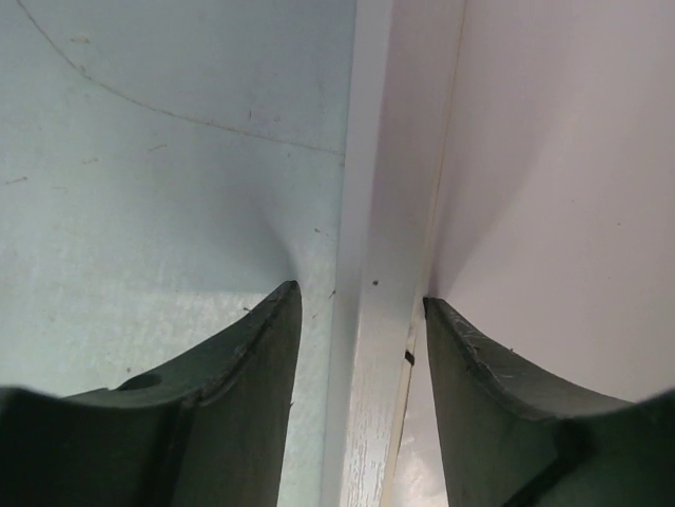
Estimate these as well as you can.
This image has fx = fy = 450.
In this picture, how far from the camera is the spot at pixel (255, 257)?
14.4 centimetres
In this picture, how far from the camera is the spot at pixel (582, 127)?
14.3 centimetres
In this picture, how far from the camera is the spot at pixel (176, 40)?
11.3 centimetres
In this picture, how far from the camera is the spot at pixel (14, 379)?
14.4 centimetres
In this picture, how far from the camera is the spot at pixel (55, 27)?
10.6 centimetres
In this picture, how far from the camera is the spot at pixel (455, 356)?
9.3 centimetres
